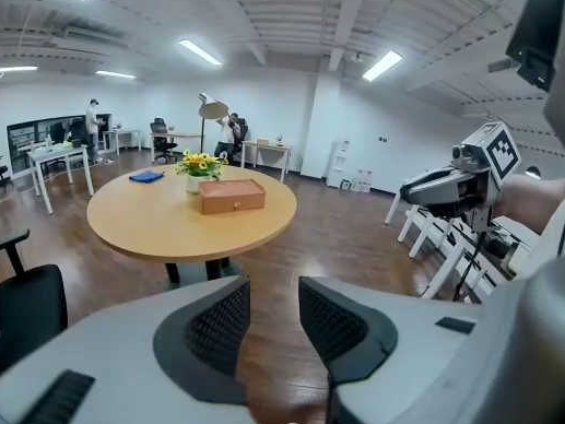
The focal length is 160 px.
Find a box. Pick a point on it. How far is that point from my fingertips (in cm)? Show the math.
Where the fingertips would meet: pixel (287, 266), depth ≈ 11.0 cm
Box: pixel (232, 197), depth ≈ 55.7 cm
Ahead = object depth − fingertip depth = 55.7 − 11.0 = 44.7 cm
Right of the fingertips ≈ -16.1 cm
Down from the fingertips ≈ -3.2 cm
Straight-line distance = √(ahead² + right² + down²) = √(44.7² + (-16.1)² + (-3.2)²) = 47.6 cm
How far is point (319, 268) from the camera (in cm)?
131.2
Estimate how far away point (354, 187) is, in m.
3.640
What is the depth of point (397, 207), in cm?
296.4
